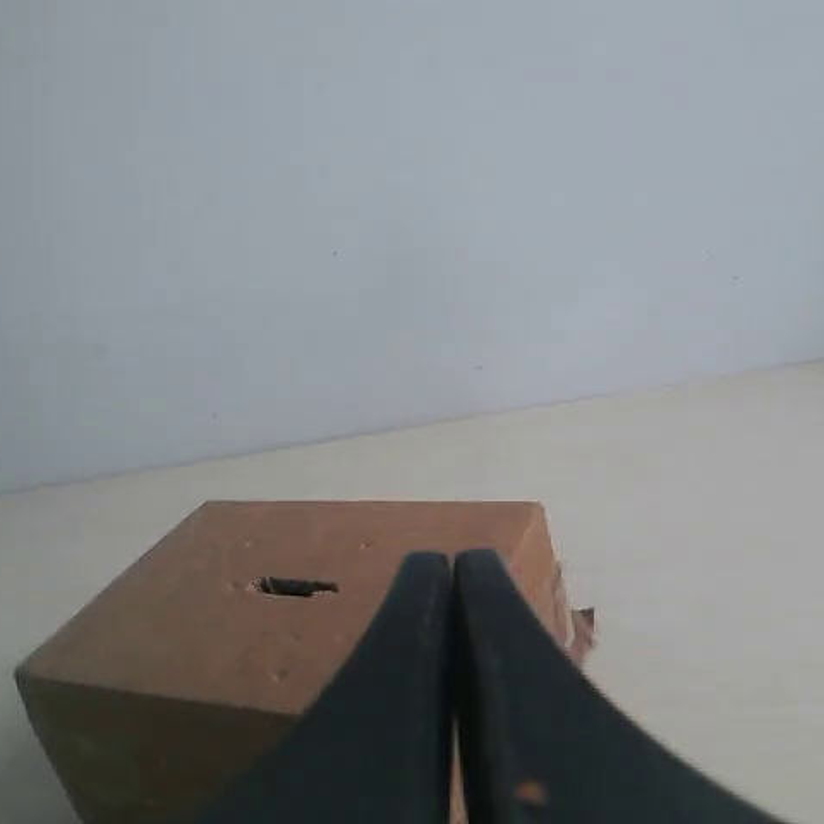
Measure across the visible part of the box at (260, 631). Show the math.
Real span ~ 24.3 cm
Edge pixels: (36, 734), (535, 505)
Span in the image = sqrt((535 - 36)**2 + (734 - 505)**2) = 549 px
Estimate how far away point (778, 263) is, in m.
0.64
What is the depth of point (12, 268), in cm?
71.7
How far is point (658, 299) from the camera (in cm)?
66.2
